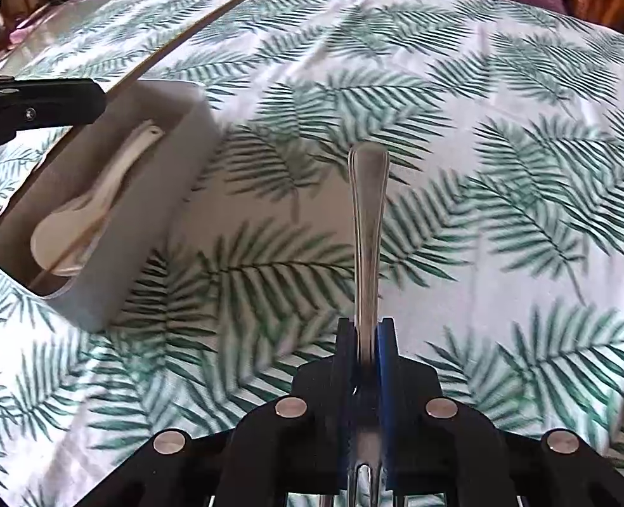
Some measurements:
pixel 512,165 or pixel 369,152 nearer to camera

Pixel 369,152.

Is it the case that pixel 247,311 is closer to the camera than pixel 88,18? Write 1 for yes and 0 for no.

1

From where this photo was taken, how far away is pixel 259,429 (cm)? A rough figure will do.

8 cm.

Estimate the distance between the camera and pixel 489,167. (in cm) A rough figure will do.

28 cm.

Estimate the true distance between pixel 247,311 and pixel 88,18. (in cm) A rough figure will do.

80 cm.

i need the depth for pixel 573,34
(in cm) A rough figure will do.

41 cm.

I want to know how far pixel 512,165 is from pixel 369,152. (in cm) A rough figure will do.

19 cm.

